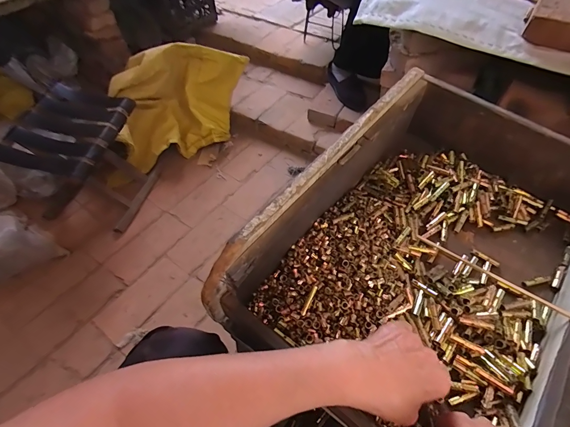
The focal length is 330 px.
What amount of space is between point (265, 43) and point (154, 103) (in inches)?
23.70

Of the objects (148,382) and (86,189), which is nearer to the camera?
(148,382)

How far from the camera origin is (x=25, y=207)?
87.6 centimetres

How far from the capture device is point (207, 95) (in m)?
1.12

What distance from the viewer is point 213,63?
3.542ft

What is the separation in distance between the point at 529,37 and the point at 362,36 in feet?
1.92

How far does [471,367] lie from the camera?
382 millimetres

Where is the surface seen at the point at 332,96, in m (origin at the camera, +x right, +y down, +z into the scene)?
(0.176, -0.437, 1.218)

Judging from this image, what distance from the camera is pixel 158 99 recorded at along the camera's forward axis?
1.05m

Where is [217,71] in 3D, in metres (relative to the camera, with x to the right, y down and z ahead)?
(-0.227, -0.480, 1.101)

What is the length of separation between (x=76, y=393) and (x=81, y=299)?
2.193 ft

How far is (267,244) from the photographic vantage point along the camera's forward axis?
14.24 inches

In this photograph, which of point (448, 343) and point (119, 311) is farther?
point (119, 311)

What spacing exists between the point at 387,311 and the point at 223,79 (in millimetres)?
981

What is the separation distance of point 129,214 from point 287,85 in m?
0.78

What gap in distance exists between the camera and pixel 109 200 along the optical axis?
1023 millimetres

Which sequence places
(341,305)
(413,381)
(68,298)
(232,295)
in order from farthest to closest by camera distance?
(68,298)
(341,305)
(232,295)
(413,381)

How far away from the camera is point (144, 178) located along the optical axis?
108.8 cm

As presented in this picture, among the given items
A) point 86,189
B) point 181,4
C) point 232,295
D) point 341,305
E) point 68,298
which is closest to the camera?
point 232,295

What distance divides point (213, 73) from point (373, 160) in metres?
0.77

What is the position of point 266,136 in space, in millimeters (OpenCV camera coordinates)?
(-67, -285, 1201)

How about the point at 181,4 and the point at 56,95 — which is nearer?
the point at 56,95

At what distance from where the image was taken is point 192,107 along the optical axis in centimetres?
111.4
